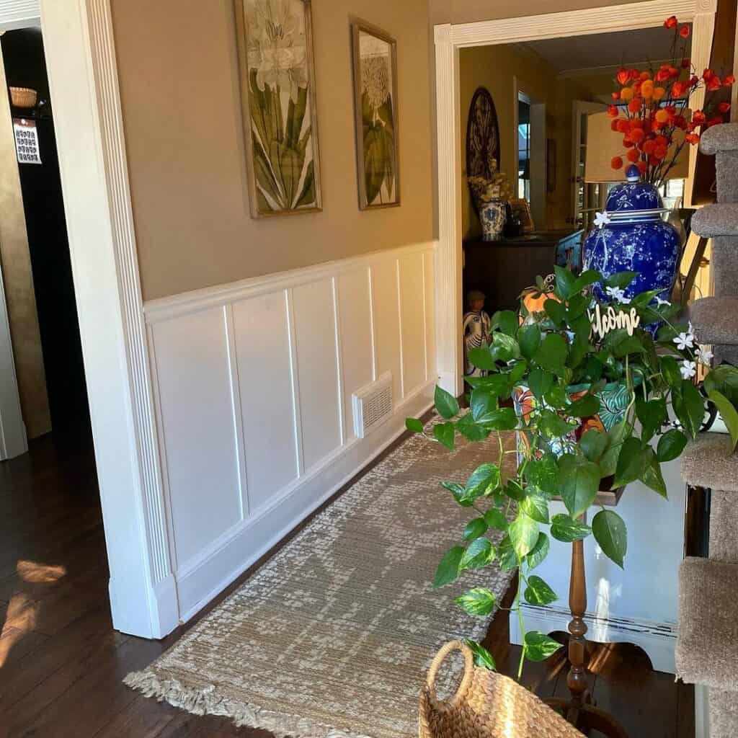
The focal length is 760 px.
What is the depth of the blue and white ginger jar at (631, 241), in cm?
194.8
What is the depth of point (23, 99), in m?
4.121
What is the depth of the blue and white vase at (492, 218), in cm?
507.8
